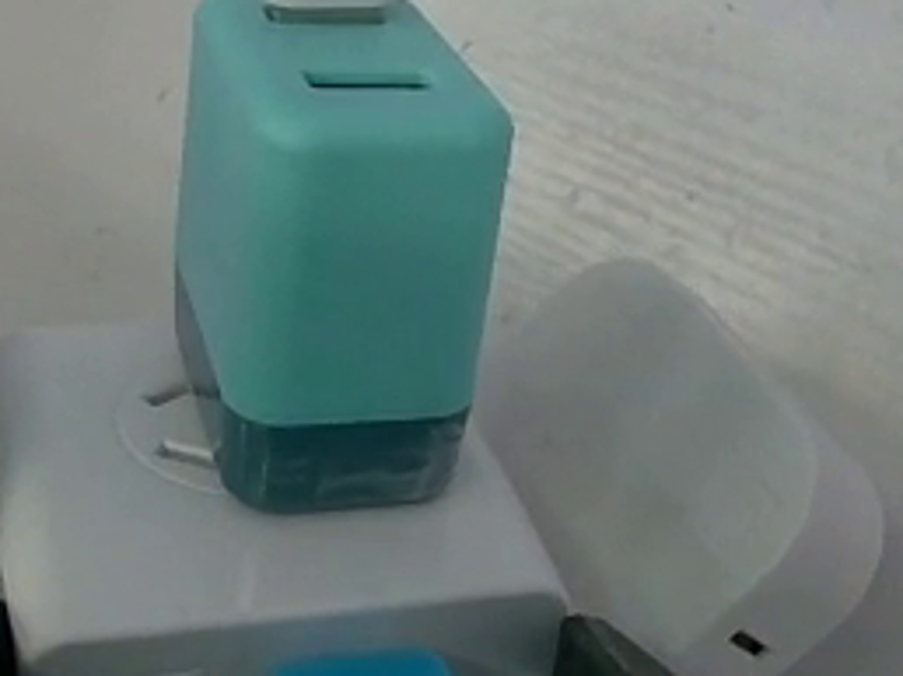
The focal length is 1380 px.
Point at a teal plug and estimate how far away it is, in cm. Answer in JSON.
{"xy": [341, 138], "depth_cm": 11.9}
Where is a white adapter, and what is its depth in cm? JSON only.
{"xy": [155, 600], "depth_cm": 13.4}
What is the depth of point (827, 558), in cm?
16.2
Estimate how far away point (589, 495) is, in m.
0.175
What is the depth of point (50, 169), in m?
0.296
